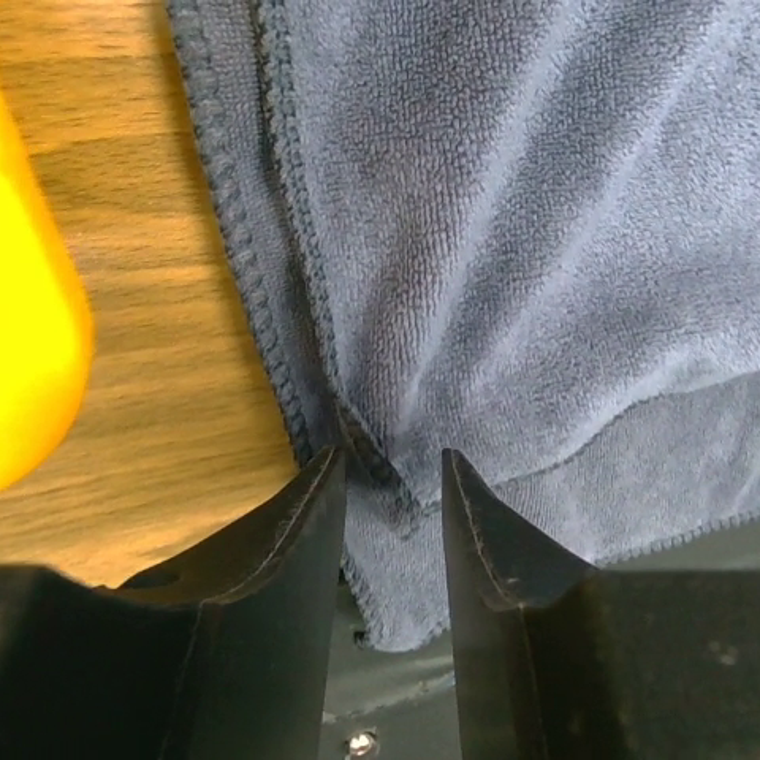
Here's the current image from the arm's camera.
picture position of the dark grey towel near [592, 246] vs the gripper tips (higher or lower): Higher.
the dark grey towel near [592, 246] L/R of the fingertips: Right.
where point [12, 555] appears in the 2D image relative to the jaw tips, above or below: Below.
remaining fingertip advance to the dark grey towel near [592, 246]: 4.0 cm.
